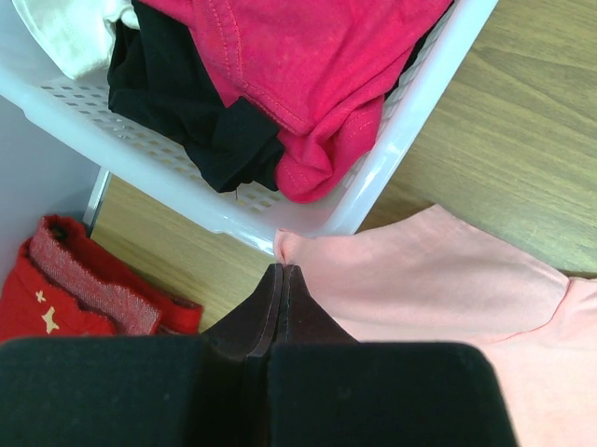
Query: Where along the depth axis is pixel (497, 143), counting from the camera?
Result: about 0.257 meters
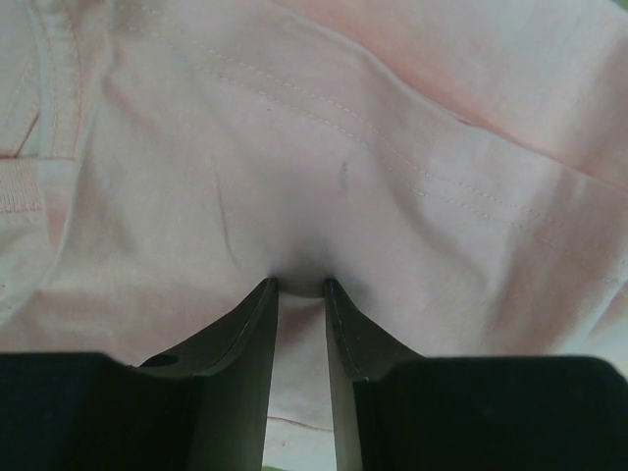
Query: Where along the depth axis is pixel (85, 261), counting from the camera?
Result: about 0.158 meters
